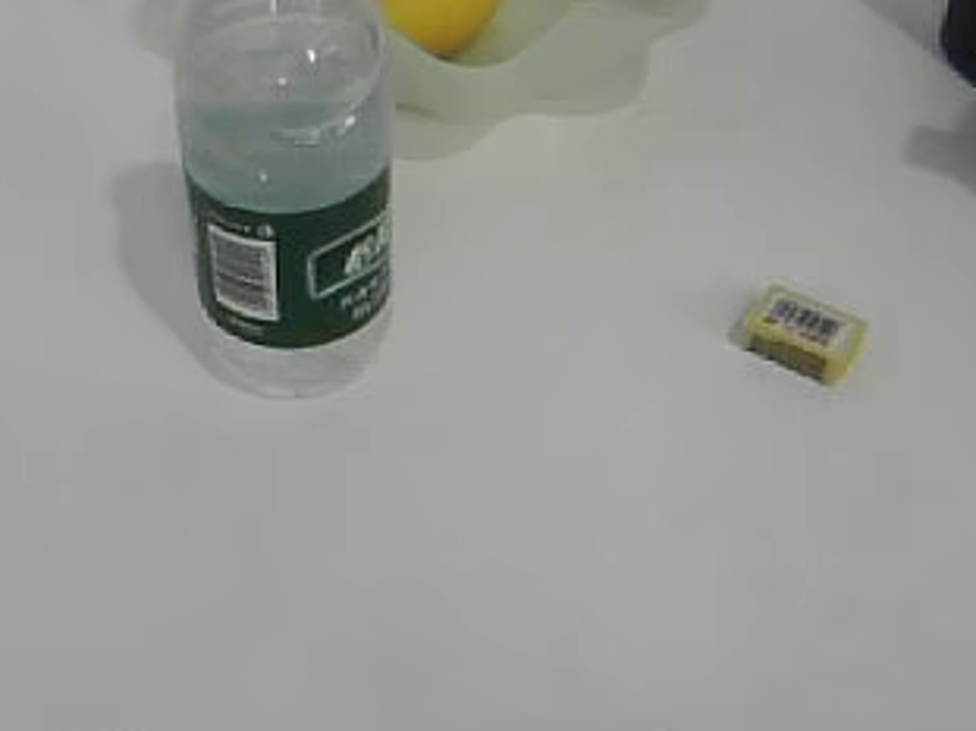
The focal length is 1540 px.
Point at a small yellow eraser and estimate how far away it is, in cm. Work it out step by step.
Location: (795, 330)
Opposite edges: (747, 311), (857, 357)
Size in pixels = sqrt((857 - 747)^2 + (357 - 311)^2) = 119 px
Physical size ≈ 3.5 cm
Distance = focal length * physical size / size in pixels = 1540 * 3.5 / 119 = 45.3 cm
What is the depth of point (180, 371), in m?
0.48
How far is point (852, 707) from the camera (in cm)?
39.8
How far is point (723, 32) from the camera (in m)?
0.59
